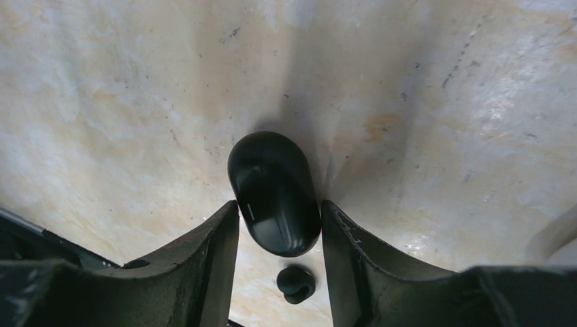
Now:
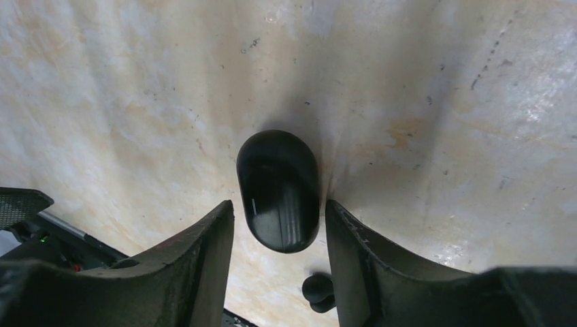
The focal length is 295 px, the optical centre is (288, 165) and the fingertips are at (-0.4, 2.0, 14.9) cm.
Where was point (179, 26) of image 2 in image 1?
[154, 10]
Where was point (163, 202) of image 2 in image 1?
[133, 195]
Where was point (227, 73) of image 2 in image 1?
[204, 62]
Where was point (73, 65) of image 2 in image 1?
[32, 46]
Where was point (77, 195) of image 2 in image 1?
[35, 187]
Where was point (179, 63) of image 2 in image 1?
[153, 50]
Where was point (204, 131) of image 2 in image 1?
[179, 122]
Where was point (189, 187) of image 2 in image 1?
[161, 179]
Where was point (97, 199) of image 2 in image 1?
[58, 192]
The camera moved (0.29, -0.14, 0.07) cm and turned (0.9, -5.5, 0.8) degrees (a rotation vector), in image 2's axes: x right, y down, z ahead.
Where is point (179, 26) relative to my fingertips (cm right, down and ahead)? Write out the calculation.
In image 1: (154, 10)
Lens distortion: small
Without the rotation = (154, 10) rotated by (-0.9, 5.5, -0.8) degrees = (186, 23)
Shift in x = 186 - 179 = 7 px, too small to triangulate
Estimated depth ≈ 13.6 cm
Right of the camera = (x - centre x) * depth / focal length = (179 - 288) * 13.6 / 295 = -5.0 cm
Down from the camera = (y - centre y) * depth / focal length = (26 - 165) * 13.6 / 295 = -6.4 cm
From the fingertips = (right, down, depth) - fingertips = (-5.0, -6.4, 13.6) - (-0.4, 2.0, 14.9) = (-4.6, -8.4, -1.3) cm
Is that point where the fingertips would close? no
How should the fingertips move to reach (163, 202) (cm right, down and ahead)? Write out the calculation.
In image 1: (133, 195)
Lens distortion: small
Without the rotation = (133, 195) rotated by (-0.9, 5.5, -0.8) degrees = (168, 200)
Shift in x = 168 - 163 = 5 px, too small to triangulate
Estimated depth ≈ 21.9 cm
Right of the camera = (x - centre x) * depth / focal length = (163 - 288) * 21.9 / 295 = -9.3 cm
Down from the camera = (y - centre y) * depth / focal length = (202 - 165) * 21.9 / 295 = 2.7 cm
From the fingertips = (right, down, depth) - fingertips = (-9.3, 2.7, 21.9) - (-0.4, 2.0, 14.9) = (-8.9, 0.7, 7.0) cm
Is that point where the fingertips would close? no
